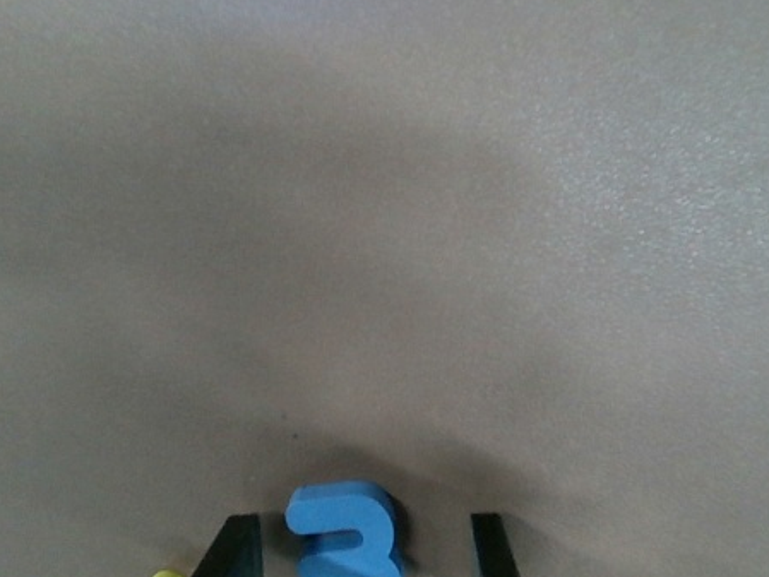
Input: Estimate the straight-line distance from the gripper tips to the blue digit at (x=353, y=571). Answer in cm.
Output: about 1.1cm
